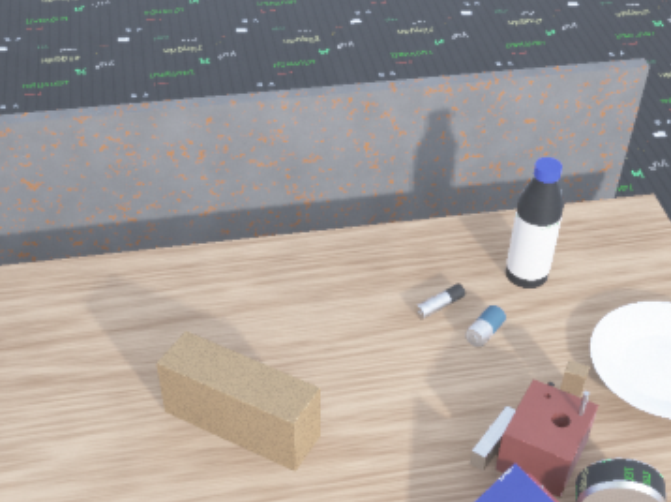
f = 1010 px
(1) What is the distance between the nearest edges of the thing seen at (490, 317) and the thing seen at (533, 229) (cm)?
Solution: roughly 6.9 centimetres
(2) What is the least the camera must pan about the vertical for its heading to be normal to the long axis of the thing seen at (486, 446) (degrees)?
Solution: roughly 54°
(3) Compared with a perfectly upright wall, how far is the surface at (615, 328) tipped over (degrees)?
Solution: roughly 65°
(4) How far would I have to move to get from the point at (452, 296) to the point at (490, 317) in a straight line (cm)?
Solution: roughly 6.0 centimetres
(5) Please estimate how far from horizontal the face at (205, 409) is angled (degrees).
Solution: roughly 90°
